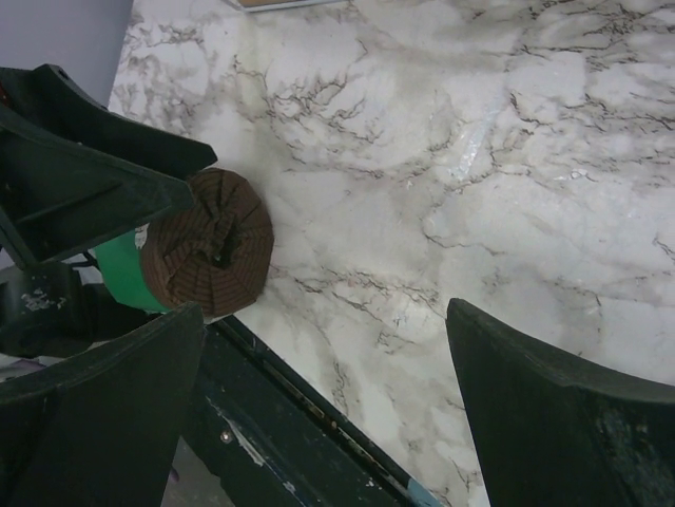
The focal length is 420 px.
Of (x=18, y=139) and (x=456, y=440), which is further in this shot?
(x=456, y=440)

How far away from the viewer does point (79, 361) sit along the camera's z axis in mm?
92

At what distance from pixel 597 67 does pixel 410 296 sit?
0.551ft

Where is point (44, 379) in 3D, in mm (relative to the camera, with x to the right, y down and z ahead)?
(-59, 25, 82)

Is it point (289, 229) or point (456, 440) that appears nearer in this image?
point (456, 440)

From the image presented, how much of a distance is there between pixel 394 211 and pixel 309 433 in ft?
0.618

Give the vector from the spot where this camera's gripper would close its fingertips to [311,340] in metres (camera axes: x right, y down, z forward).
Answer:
(-0.017, 0.048, 0.182)

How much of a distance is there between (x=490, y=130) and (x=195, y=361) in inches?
8.34

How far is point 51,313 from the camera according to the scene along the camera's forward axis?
36.0 cm

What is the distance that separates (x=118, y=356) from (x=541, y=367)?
0.092 metres

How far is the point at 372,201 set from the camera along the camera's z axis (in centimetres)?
30.0

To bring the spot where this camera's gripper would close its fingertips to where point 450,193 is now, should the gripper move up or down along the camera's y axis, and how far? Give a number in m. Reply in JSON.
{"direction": "up", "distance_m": 0.059}

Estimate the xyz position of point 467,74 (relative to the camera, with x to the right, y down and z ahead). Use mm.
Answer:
(81, -115, 261)

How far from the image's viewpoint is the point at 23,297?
0.354 m

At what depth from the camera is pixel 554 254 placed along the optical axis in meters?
0.228

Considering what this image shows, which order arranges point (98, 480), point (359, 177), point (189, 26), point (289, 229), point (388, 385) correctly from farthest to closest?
point (189, 26), point (289, 229), point (359, 177), point (388, 385), point (98, 480)

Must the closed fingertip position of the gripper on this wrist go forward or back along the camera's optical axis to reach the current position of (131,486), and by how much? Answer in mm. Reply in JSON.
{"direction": "back", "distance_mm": 54}

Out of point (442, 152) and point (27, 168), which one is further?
point (442, 152)

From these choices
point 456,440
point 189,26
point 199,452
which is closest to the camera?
point 456,440

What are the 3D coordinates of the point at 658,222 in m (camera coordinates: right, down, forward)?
(0.156, -0.016, 0.201)

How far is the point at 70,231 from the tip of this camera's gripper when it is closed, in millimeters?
146

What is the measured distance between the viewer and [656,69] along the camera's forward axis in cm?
20.3

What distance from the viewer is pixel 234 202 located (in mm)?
326

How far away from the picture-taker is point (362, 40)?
1.019ft

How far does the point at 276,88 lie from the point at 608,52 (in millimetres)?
250

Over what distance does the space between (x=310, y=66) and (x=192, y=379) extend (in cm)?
28.6

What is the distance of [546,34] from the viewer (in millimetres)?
234
